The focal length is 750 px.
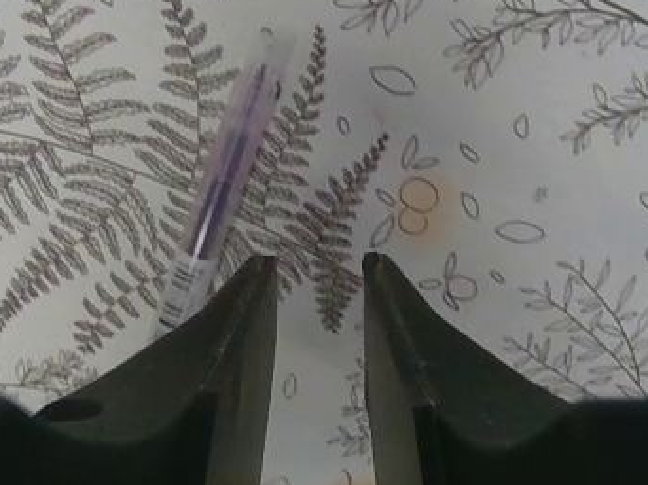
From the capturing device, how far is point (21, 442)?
0.039 meters

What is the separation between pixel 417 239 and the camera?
174 mm

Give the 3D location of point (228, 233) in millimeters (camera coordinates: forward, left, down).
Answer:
(178, 23, -2)

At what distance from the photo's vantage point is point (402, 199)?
0.172m

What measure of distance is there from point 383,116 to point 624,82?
0.053m

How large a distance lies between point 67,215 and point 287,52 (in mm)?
67

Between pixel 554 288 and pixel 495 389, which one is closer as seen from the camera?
pixel 495 389

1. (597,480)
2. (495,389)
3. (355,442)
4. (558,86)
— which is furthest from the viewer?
(355,442)

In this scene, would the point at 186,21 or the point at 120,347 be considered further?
the point at 120,347

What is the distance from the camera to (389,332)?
0.104m

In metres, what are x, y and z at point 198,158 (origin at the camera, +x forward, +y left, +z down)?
(0.174, 0.030, -0.020)

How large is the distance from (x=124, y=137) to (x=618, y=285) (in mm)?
120

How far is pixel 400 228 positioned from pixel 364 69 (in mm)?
38

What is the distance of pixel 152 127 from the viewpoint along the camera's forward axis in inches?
6.82

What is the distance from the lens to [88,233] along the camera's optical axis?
0.598 feet

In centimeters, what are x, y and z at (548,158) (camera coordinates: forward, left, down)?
(16.5, -5.0, -1.9)

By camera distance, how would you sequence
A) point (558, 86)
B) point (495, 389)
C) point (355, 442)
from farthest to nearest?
point (355, 442), point (558, 86), point (495, 389)

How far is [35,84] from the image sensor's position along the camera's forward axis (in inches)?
6.83

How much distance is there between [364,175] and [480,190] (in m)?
0.026

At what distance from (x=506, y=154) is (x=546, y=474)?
0.431 feet

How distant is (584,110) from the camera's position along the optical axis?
0.530ft

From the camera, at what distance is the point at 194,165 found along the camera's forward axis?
0.175 metres
